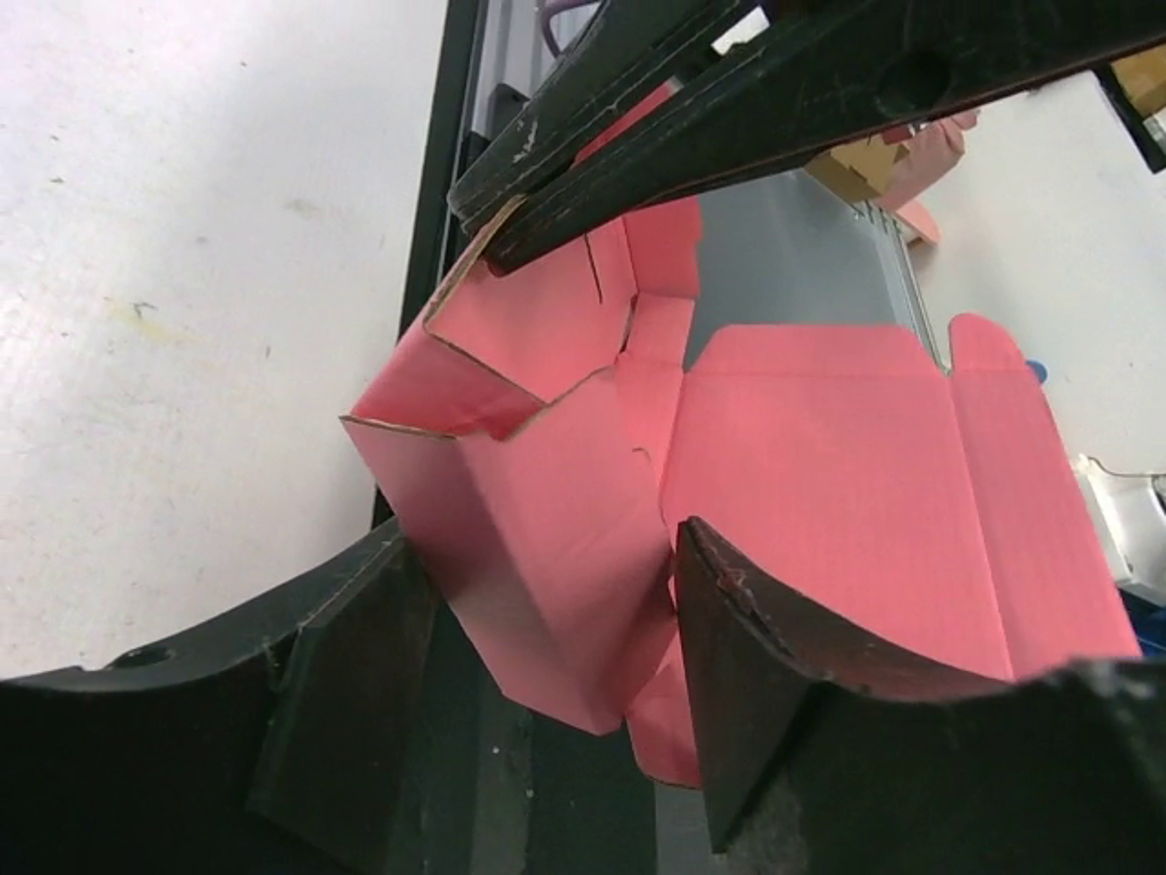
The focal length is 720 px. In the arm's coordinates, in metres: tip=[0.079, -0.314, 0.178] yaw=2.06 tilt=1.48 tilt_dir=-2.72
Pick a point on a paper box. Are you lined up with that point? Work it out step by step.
Paper box: at (536, 436)
Going straight down, the gripper lands at: (555, 528)
Gap right in the picture ≈ -0.026 m
Gap up in the picture ≈ -0.006 m (measured parallel to the ground, though from here the point appears above the landing spot)
Picture right, in the arm's axes = (cos(yaw), sin(yaw)) = (cos(2.06), sin(2.06)) = (-0.470, 0.883)
Picture up, in the arm's axes = (-sin(yaw), cos(yaw)) = (-0.883, -0.470)
Move = gap right × picture right + gap up × picture up = -0.026 × (-0.470, 0.883) + (-0.006) × (-0.883, -0.470) = (0.018, -0.020) m
New position = tip + move = (0.079, -0.314) + (0.018, -0.020) = (0.097, -0.334) m
Length of the move = √(0.018² + (-0.020)²) = 0.027 m
Lined up (within 0.02 m)? 0.027 ≥ 0.02, so no
